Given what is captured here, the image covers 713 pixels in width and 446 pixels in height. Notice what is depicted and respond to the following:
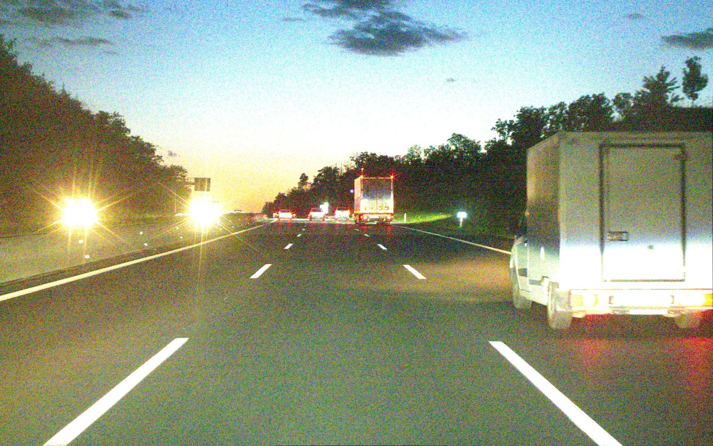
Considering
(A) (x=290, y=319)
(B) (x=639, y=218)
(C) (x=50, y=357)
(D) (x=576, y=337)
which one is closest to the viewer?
(C) (x=50, y=357)

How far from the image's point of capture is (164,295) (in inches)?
819

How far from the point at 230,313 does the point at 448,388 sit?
7392mm

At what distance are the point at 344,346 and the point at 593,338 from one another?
9.24 feet

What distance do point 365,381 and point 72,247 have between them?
69.5 feet

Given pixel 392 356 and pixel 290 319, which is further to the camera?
pixel 290 319

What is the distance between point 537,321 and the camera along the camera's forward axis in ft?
54.2

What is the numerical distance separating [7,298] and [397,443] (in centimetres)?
1298

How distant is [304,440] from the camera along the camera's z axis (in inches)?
321

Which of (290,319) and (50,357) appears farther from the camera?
(290,319)

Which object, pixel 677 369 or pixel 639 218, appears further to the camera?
pixel 639 218

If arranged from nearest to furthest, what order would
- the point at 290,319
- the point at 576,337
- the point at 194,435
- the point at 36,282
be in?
the point at 194,435, the point at 576,337, the point at 290,319, the point at 36,282

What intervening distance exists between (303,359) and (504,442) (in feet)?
14.8

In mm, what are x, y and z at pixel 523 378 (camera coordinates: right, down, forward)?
(1482, 1390, 11149)

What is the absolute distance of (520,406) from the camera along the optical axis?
9.66 m

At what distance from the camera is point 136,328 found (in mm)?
15565

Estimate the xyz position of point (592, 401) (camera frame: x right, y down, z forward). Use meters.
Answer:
(1.82, 1.39, 9.75)

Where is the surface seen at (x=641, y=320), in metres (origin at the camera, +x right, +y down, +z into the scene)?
(3.02, 1.06, 13.38)

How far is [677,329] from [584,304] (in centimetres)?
111

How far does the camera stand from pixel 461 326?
51.6 feet

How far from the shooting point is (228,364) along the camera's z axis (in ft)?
39.2

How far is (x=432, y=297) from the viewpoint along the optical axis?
20.9 meters

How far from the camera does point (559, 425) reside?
8773 millimetres
